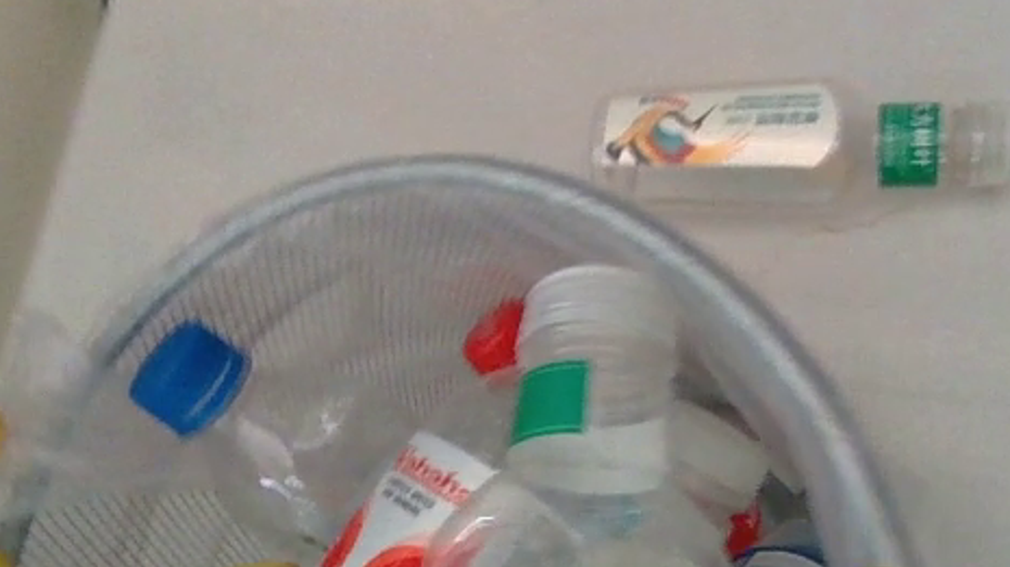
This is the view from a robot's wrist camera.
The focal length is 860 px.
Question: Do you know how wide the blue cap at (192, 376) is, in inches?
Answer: Something like 1.1 inches.

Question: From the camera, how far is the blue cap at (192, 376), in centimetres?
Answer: It's roughly 24.7 centimetres from the lens.

